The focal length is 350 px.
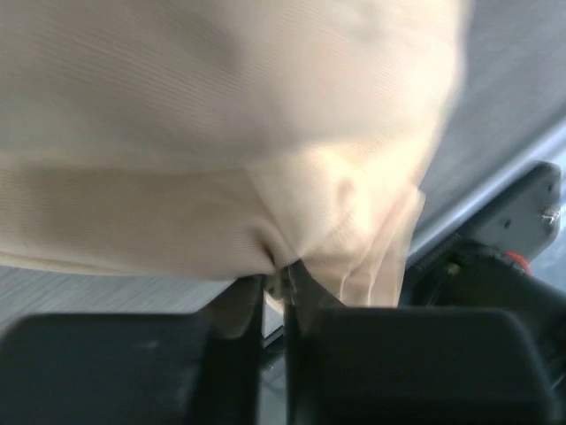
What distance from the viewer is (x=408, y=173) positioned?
170 millimetres

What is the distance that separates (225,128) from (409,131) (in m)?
0.091

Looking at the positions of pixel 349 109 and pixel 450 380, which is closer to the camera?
pixel 450 380

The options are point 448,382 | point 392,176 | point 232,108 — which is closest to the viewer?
point 448,382

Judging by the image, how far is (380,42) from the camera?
134 millimetres

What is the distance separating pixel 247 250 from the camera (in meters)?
0.127

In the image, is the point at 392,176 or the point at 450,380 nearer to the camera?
the point at 450,380

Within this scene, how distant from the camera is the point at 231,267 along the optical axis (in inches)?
4.96

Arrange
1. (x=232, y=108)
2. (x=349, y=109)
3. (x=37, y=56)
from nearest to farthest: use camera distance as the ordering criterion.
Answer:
(x=37, y=56), (x=232, y=108), (x=349, y=109)

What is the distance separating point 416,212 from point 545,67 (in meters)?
0.110

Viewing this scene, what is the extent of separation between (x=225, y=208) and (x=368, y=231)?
73 millimetres

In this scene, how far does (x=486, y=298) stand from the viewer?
0.599 ft

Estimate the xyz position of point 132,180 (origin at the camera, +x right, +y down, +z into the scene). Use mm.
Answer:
(-49, -11, 111)

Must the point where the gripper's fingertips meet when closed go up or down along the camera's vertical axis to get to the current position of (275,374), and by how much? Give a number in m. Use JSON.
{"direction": "down", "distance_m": 0.069}

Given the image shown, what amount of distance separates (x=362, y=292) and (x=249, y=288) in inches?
3.64

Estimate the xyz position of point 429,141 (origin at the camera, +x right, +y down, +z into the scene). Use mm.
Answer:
(72, -36, 171)

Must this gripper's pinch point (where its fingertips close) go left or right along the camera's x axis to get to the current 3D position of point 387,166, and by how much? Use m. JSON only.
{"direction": "right", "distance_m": 0.052}

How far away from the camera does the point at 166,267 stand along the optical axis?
12.2 cm

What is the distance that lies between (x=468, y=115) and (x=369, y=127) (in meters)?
0.070

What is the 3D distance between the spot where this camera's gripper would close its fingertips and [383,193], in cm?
6.0

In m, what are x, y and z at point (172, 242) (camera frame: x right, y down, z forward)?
(-0.038, 0.009, 0.119)

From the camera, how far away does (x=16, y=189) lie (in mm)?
97

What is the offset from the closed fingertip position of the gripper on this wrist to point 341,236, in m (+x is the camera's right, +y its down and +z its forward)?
(0.029, -0.008, 0.003)

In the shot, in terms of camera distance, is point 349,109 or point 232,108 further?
point 349,109

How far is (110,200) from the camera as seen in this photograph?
0.109 m

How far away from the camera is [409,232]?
190mm

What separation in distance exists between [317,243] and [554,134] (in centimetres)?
18.5
